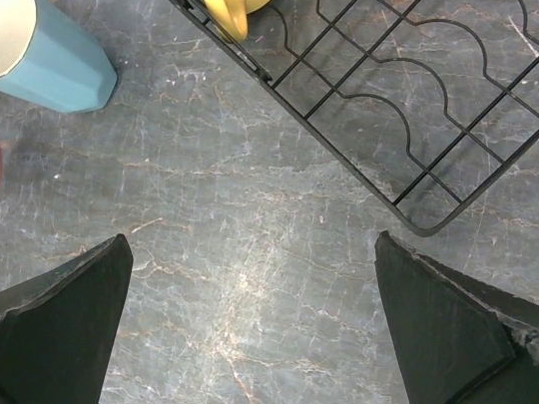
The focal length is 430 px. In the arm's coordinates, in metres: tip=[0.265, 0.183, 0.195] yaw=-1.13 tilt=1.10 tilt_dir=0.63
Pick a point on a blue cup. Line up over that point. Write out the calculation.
Blue cup: at (24, 50)
Going straight down, the gripper lands at: (339, 261)
Error right in the picture ≈ -0.201 m
Error up in the picture ≈ 0.148 m
Picture right, in the arm's axes = (cos(yaw), sin(yaw)) = (cos(-1.13), sin(-1.13)) = (0.427, -0.904)
Picture up, in the arm's axes = (-sin(yaw), cos(yaw)) = (0.904, 0.427)
Move = error right × picture right + error up × picture up = -0.201 × (0.427, -0.904) + 0.148 × (0.904, 0.427) = (0.048, 0.245) m
Goal = tip + move = (0.265, 0.183) + (0.048, 0.245) = (0.313, 0.428) m
Length of the move = √(0.048² + 0.245²) = 0.250 m
Already lined up (within 0.02 m)? 0.250 ≥ 0.02, so no
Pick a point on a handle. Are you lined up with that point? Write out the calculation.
Handle: at (231, 17)
Going straight down, the gripper lands at: (339, 261)
Error right in the picture ≈ -0.058 m
Error up in the picture ≈ 0.169 m
Picture right, in the arm's axes = (cos(yaw), sin(yaw)) = (cos(-1.13), sin(-1.13)) = (0.427, -0.904)
Picture up, in the arm's axes = (-sin(yaw), cos(yaw)) = (0.904, 0.427)
Move = error right × picture right + error up × picture up = -0.058 × (0.427, -0.904) + 0.169 × (0.904, 0.427) = (0.128, 0.125) m
Goal = tip + move = (0.265, 0.183) + (0.128, 0.125) = (0.393, 0.308) m
Length of the move = √(0.128² + 0.125²) = 0.179 m
Lined up (within 0.02 m)? 0.179 ≥ 0.02, so no
